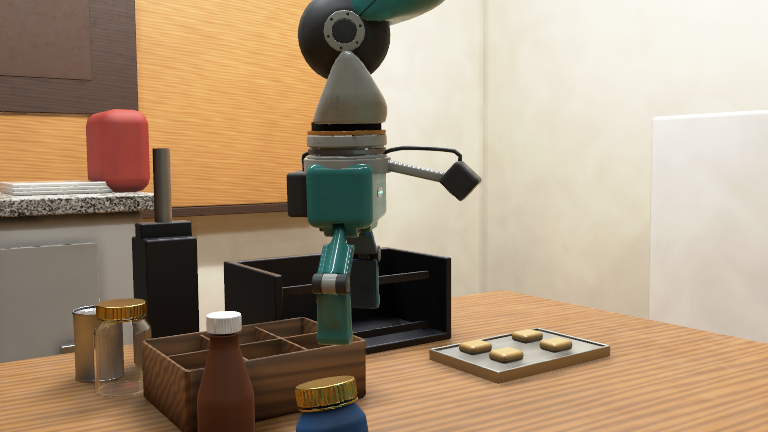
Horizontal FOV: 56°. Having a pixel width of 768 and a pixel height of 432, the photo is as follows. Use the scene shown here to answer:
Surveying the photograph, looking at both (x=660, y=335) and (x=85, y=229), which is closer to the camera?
(x=660, y=335)

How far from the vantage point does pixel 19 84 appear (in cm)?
351.8

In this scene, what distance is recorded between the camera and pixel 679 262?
3.370 m

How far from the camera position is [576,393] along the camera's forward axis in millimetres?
872

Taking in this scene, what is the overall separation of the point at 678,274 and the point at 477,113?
2.385 meters

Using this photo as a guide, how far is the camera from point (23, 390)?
0.901 meters

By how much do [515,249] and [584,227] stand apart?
658mm

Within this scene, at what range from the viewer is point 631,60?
434.9 centimetres

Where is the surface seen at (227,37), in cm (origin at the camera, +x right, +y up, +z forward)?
(-88.8, 101.3, 411.5)

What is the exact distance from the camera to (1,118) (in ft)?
11.471

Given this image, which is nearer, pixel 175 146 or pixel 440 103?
pixel 175 146

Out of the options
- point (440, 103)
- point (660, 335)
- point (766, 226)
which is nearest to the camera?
point (660, 335)

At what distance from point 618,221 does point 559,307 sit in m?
3.302

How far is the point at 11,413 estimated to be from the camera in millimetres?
818

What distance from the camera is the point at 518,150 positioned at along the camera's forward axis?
5162 mm

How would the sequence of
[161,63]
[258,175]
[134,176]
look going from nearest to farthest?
[134,176] < [161,63] < [258,175]

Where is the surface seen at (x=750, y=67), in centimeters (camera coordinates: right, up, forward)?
(189.9, 76.9, 375.6)

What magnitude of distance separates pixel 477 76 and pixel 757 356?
4541 mm

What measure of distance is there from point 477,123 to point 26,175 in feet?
10.228

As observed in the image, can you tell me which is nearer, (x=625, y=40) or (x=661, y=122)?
(x=661, y=122)

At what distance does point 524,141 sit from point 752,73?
1.653 meters

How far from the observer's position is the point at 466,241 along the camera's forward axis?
5428 mm

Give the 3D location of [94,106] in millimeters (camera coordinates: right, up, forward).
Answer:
(-1485, 562, 3719)
